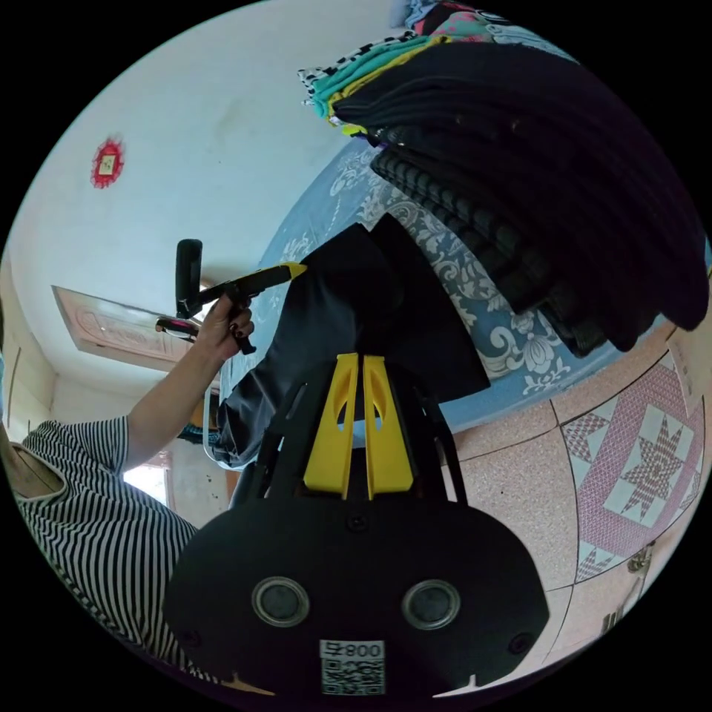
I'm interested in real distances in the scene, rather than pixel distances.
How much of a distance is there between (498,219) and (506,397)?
0.831 feet

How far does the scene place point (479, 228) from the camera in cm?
21.1

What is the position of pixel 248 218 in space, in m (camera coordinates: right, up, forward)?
(-0.798, 1.019, 1.159)

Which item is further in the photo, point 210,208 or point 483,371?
point 210,208

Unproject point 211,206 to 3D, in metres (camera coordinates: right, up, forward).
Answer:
(-1.016, 1.060, 0.972)

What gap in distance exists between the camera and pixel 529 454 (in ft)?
2.586

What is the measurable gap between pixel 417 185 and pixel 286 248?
0.973m

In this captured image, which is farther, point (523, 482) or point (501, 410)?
point (523, 482)

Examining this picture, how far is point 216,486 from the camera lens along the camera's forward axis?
342.9cm

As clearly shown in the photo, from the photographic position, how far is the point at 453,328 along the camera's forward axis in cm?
31.7

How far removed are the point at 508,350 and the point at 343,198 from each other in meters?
0.863

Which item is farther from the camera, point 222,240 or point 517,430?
point 222,240

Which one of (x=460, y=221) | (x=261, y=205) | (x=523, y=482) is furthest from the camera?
(x=261, y=205)

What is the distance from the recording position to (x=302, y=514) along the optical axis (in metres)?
0.046

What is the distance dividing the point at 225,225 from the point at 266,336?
3.404 feet

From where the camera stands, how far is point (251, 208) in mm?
1096

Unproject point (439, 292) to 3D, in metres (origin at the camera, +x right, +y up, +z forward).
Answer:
(0.143, 0.122, 0.345)

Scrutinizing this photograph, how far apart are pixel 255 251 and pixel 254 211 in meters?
0.347

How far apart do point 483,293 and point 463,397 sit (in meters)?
0.171

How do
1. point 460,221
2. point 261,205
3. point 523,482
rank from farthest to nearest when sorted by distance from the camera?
point 261,205 → point 523,482 → point 460,221

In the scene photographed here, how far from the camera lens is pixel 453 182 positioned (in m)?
0.214

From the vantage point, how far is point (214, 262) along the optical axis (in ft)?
4.548

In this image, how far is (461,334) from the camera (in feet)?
1.004
